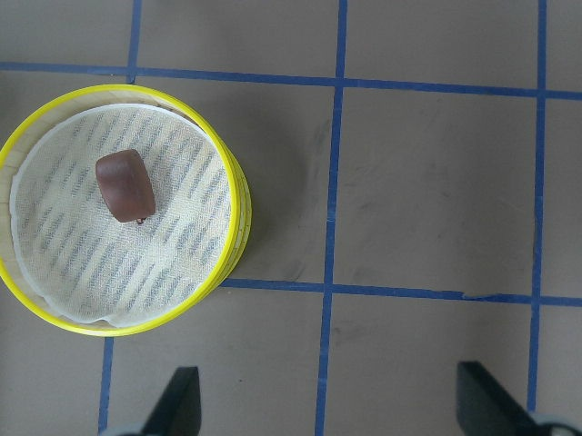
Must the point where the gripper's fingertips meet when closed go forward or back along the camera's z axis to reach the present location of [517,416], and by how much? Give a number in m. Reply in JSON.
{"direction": "back", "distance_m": 0.050}

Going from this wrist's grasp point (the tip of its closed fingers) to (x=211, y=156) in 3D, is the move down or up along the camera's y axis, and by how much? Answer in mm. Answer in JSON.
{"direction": "up", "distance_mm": 115}

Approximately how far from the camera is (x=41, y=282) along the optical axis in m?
0.382

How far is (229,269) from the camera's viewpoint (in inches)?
16.71

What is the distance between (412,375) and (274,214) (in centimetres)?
24.0

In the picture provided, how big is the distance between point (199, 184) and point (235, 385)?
236mm

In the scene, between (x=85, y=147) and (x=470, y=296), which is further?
(x=470, y=296)

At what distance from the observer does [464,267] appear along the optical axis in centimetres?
47.9

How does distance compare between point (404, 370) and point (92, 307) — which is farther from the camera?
point (404, 370)

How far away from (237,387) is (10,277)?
0.255 meters

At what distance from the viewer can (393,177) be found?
0.483 metres

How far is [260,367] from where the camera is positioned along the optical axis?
474 mm

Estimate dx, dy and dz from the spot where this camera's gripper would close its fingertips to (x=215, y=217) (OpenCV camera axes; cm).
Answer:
(-8.6, -5.8, 23.3)

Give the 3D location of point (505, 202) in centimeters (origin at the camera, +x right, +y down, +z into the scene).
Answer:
(24.0, -1.5, 48.2)

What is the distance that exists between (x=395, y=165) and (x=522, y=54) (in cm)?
19.9

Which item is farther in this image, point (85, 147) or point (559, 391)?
point (559, 391)

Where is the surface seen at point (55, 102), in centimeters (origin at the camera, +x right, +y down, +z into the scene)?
(-20.8, -9.7, 36.0)

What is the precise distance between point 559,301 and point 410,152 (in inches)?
9.49

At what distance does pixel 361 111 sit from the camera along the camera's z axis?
0.486 m

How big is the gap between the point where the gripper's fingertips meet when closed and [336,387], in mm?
343

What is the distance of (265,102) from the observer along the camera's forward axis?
486 millimetres

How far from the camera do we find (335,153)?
48.4 centimetres

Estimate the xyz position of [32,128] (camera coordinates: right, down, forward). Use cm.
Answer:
(-23.1, -7.6, 36.6)

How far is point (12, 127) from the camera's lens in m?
0.483

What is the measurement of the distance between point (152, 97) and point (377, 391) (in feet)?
1.271
